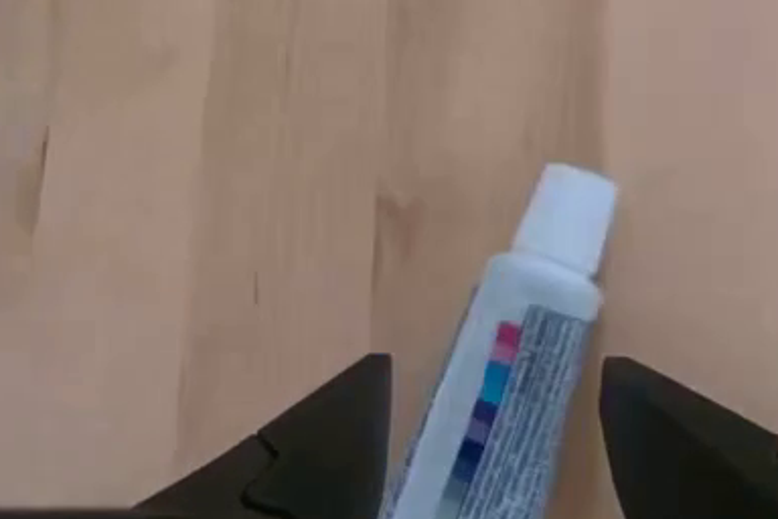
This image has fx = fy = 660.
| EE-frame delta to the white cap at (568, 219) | 1.2 cm right, then 2.1 cm up, then 2.2 cm forward. |
